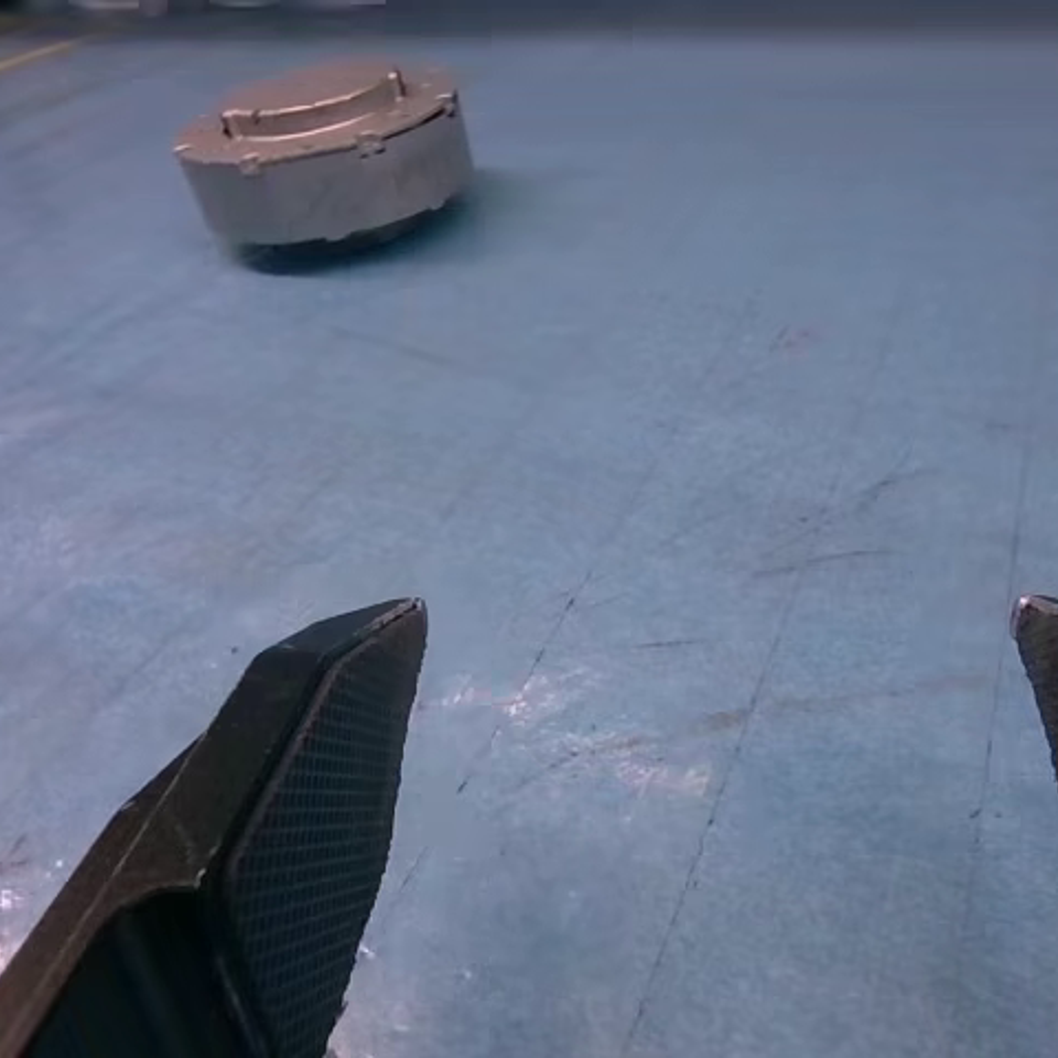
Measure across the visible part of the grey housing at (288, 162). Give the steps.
True size ≈ 9.3 cm
Opposite edges: (191, 185), (462, 122)
Apparent size = √((462 − 191)² + (185 − 122)²) = 278 px
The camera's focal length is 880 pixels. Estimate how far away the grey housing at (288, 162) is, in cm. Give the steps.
Depth = focal length × true size / apparent size = 880 × 9.3 / 278 = 29.4 cm
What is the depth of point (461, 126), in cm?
30.8
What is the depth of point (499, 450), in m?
0.21
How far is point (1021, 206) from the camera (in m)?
0.29
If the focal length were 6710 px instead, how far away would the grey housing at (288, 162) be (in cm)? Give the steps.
Depth = focal length × true size / apparent size = 6710 × 9.3 / 278 = 224.5 cm
